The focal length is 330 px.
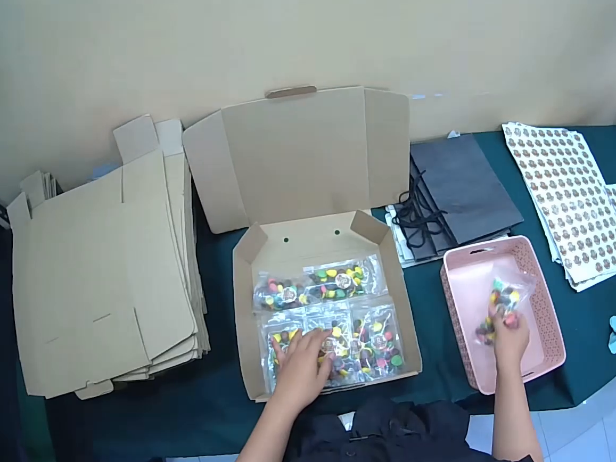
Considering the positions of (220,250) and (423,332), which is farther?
(220,250)

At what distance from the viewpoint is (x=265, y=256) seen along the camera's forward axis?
0.773 meters

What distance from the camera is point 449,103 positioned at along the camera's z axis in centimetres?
74.1

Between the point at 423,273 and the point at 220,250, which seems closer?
the point at 423,273

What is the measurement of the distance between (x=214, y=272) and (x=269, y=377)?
278 millimetres

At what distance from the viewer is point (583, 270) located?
61.2cm

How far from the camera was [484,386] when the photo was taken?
0.539 metres

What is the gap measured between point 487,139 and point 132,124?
3.000 feet

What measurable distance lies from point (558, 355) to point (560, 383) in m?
0.066

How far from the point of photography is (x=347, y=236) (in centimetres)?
76.7

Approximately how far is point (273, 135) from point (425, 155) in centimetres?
39.2

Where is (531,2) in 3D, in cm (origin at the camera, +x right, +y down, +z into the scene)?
(51.0, -57.0, 50.6)

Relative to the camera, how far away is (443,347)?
2.066 feet

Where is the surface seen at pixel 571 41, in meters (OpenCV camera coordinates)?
(0.662, -0.513, 0.534)

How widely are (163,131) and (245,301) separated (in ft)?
1.286

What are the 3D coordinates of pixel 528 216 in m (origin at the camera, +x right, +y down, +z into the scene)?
(0.558, -0.036, 0.696)

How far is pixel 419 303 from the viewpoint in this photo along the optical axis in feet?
2.233

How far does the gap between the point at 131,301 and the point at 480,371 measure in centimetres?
69.1

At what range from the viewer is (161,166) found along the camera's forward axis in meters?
0.599

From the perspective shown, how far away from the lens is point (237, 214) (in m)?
0.764
